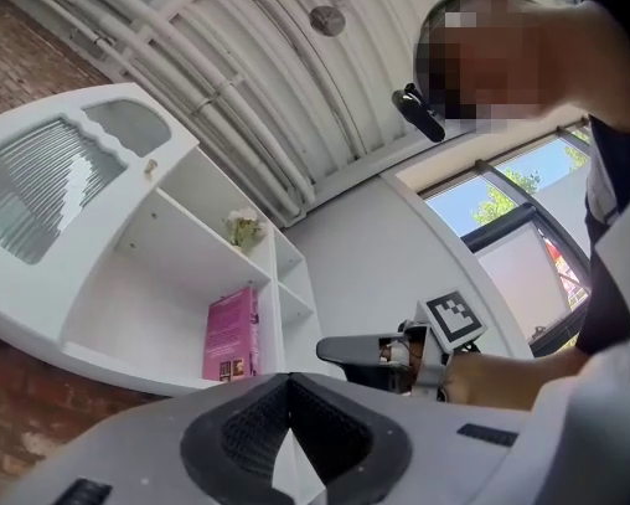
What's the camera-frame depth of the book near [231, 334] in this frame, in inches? approx. 15.8 in
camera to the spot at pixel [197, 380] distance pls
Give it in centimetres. approx. 19.4 cm
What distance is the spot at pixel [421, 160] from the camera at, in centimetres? approx. 164.0 cm
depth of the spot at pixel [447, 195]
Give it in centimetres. approx. 178.4 cm
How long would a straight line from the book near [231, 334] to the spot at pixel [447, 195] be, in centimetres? approx. 225.9 cm
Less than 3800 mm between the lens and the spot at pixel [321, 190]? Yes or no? yes
